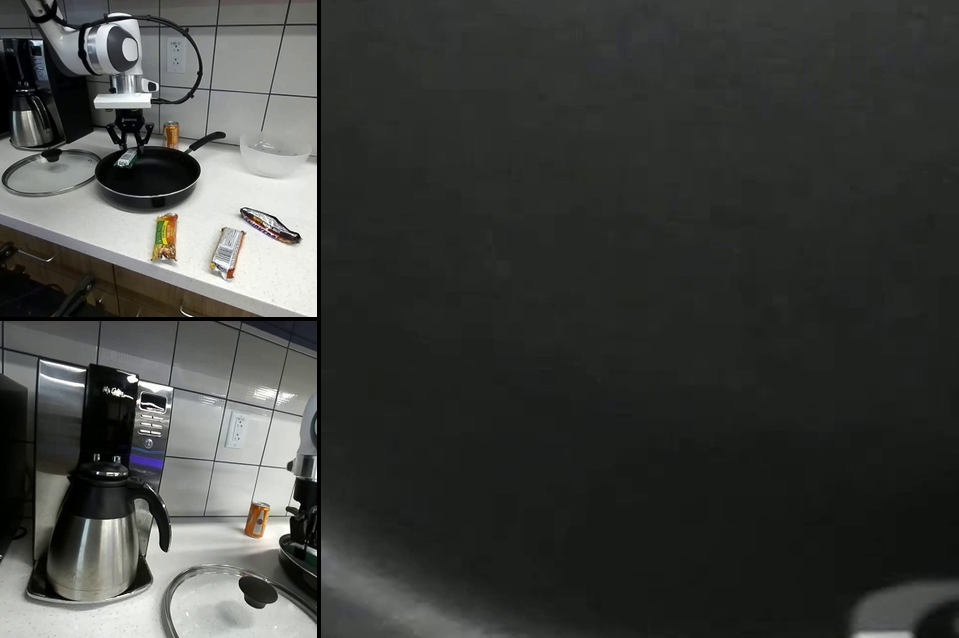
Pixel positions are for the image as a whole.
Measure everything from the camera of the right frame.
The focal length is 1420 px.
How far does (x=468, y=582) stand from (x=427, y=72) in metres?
0.079

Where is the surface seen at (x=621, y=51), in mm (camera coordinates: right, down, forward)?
(-2, -39, 212)

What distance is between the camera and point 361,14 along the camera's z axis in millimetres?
219

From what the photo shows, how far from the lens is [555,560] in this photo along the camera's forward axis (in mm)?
229

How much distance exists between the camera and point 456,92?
0.716ft

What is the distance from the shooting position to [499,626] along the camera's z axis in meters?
0.231

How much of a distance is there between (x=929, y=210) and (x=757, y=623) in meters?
0.071

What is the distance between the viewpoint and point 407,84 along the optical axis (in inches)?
8.64

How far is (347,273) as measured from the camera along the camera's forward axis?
227 millimetres

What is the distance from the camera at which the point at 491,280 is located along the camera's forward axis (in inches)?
8.76

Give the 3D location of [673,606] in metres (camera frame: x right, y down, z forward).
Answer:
(0.006, 0.046, 0.227)

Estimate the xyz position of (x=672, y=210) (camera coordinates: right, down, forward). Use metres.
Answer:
(0.005, -0.016, 0.215)

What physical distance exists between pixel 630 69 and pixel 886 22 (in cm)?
3.8

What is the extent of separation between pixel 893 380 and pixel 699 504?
0.120ft

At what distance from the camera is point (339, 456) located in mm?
232

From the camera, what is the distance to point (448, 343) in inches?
8.89

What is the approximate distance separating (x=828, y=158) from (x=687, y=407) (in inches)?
1.72
